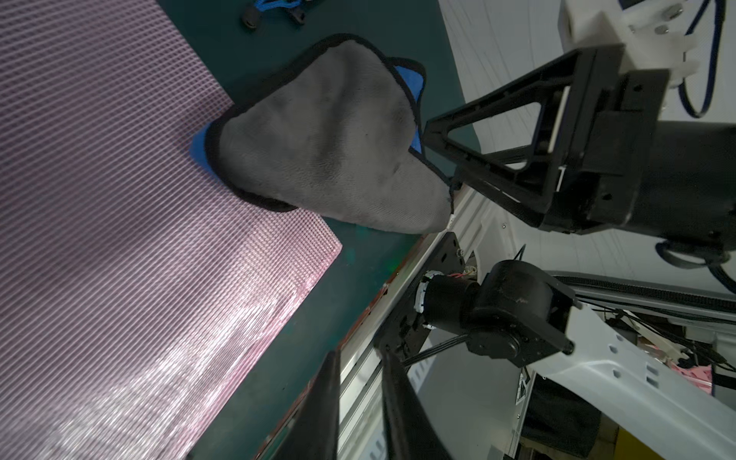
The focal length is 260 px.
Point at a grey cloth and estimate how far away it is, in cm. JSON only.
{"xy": [315, 149], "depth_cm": 20.3}
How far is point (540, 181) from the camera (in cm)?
15.0
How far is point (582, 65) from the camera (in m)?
0.133
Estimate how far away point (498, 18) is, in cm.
37.2
